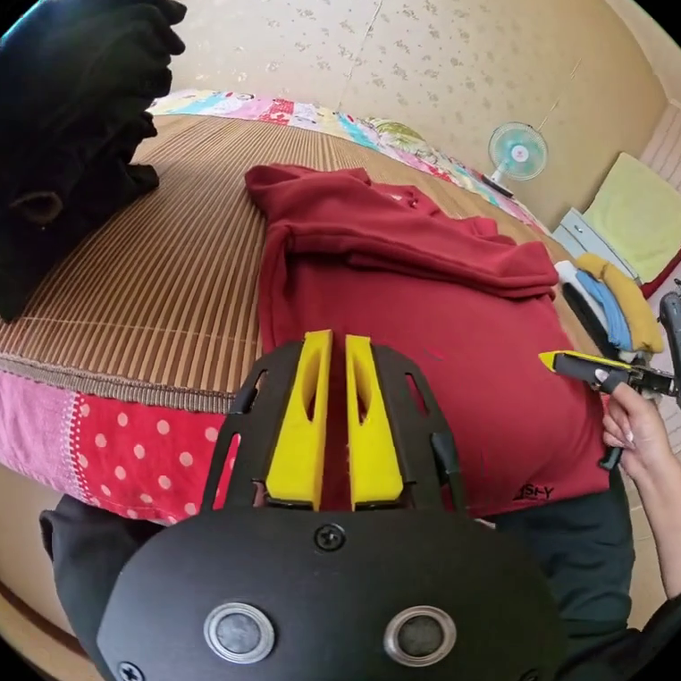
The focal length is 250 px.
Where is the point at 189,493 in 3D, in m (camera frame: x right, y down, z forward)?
(-0.115, 0.116, 0.150)

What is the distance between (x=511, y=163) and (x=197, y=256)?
226.1 cm

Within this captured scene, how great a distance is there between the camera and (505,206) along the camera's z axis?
121.9 centimetres

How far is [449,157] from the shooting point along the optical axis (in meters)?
1.645

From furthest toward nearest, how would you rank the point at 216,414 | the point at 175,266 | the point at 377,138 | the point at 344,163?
the point at 377,138 → the point at 344,163 → the point at 175,266 → the point at 216,414

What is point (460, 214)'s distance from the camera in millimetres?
724

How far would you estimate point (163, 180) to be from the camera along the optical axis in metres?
0.357

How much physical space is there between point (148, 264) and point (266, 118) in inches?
42.16

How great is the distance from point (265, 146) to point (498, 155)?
1.908 metres

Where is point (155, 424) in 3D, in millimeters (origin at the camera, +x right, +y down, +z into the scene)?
(-141, 64, 156)

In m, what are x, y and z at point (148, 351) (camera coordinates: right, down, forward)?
(-0.166, 0.010, 0.181)

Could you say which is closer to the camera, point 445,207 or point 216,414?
point 216,414

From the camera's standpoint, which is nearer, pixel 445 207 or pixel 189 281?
pixel 189 281

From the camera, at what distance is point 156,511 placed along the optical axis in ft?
0.469

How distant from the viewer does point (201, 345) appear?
20.0 cm

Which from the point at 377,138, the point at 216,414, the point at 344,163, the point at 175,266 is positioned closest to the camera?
the point at 216,414

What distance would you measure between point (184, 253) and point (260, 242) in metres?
0.098

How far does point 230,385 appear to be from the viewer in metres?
0.188

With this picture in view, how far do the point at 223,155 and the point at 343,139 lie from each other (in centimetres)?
62.5

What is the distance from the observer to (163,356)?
183mm

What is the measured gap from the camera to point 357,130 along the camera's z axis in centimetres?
115.5

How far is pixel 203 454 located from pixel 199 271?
19.3 centimetres
